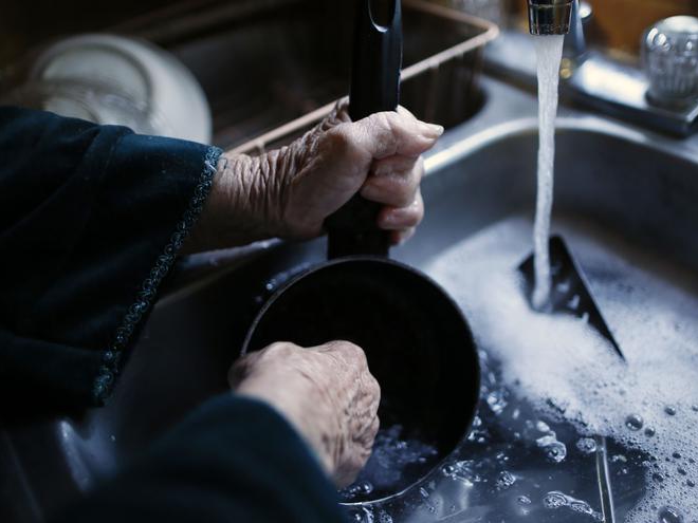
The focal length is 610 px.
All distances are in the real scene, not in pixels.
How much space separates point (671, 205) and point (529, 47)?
35cm

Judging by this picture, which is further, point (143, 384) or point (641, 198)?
point (641, 198)

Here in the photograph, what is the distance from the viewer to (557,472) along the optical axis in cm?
53

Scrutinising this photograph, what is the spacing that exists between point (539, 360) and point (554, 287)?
12cm

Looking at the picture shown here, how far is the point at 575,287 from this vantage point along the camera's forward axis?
705 millimetres

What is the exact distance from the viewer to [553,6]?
469 millimetres

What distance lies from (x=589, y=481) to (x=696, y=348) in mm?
216

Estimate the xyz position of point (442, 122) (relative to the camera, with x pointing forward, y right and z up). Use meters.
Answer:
(0.87, 0.13, 0.20)

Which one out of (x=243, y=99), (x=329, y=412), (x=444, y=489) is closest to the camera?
(x=329, y=412)

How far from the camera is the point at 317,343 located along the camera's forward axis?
1.90 feet

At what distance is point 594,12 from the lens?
86 centimetres

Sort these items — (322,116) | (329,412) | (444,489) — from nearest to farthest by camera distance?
(329,412) → (444,489) → (322,116)

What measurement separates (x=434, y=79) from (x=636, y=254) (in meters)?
0.34

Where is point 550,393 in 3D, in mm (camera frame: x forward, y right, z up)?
(599, 201, -132)

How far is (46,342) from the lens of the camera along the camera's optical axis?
49 centimetres

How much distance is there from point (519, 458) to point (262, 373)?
280 mm

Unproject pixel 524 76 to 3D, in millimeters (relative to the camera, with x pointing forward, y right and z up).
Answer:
(849, 247, 261)

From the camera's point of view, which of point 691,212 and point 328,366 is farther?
point 691,212

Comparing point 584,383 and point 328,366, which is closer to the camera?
point 328,366

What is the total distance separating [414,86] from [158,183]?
419mm

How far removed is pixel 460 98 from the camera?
0.85 m

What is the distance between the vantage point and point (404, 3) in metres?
0.93

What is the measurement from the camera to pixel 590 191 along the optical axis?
2.58 feet
